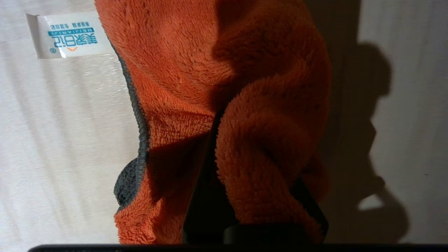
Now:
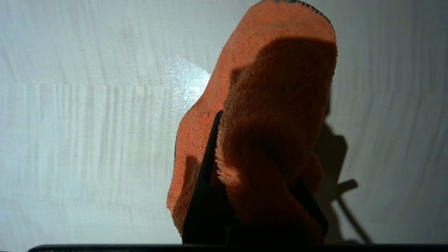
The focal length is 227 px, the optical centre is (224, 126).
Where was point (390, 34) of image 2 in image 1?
out of view
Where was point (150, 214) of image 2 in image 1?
out of view
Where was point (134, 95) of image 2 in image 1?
out of view
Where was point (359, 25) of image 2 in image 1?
out of view
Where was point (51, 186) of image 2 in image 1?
out of view
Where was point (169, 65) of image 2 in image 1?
out of view
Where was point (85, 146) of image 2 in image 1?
out of view
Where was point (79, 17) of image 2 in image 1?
out of view
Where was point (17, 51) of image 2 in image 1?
out of view
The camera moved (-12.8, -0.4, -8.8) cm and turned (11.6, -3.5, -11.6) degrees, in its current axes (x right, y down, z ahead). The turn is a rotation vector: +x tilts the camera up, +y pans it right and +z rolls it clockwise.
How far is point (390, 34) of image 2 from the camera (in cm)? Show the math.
Match in image 1: out of view, so can't triangulate
Estimated depth ≈ 20.5 cm
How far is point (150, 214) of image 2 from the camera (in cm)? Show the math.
Match in image 1: out of view, so can't triangulate
Estimated depth ≈ 25.3 cm
